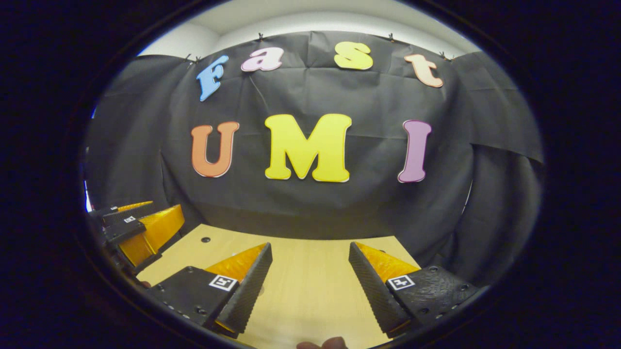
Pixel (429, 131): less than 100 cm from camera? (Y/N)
Y
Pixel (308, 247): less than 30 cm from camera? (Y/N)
N
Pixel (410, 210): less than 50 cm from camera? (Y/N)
N
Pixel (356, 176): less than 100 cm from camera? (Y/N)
Y
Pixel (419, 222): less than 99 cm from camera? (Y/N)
Y
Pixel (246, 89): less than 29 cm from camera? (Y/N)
N
